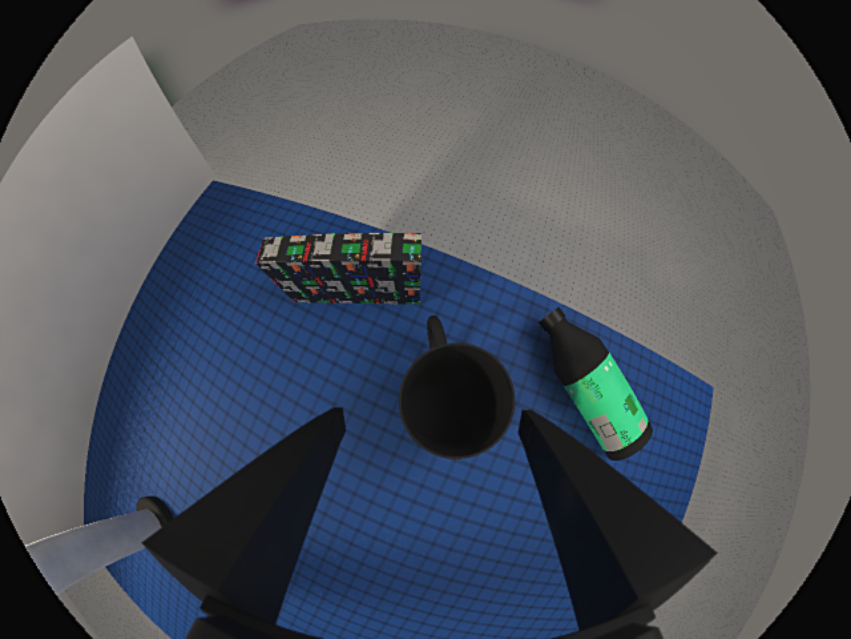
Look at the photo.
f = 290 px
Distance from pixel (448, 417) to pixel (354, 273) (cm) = 17.6
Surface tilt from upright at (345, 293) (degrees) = 0
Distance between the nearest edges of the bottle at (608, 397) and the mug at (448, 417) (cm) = 7.7
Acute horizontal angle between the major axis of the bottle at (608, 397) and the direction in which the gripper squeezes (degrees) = 56
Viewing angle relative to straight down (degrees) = 18
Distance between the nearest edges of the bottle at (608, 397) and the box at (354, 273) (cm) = 13.4
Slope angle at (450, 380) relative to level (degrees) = 0
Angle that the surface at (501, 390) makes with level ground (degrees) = 90
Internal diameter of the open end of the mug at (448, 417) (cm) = 8.5
